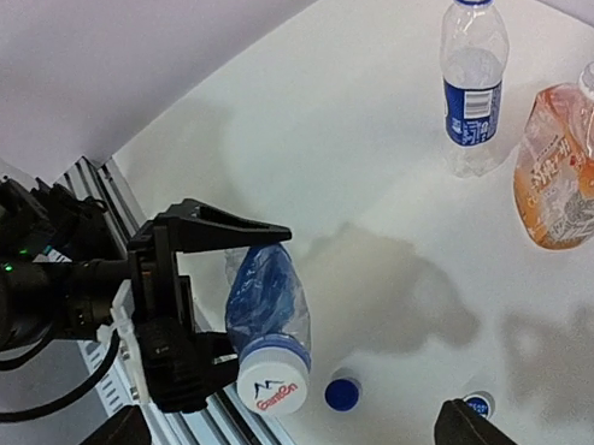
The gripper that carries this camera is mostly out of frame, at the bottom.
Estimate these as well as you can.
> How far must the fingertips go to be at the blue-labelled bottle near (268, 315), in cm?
That's about 12.0 centimetres.
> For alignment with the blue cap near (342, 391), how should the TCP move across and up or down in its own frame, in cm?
The alignment correction needed for the blue cap near (342, 391) in the gripper's own frame is 5.1 centimetres to the right and 20.7 centimetres down.
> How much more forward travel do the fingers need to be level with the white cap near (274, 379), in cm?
That'd be 5.7 centimetres.
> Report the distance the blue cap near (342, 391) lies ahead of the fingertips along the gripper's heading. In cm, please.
19.3 centimetres ahead.
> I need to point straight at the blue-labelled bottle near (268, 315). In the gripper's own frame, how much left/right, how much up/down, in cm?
Move 1.1 centimetres to the left and 4.9 centimetres down.
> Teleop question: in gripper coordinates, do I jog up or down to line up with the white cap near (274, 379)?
For pointing at the white cap near (274, 379), the required vertical shift in the gripper's frame is down.
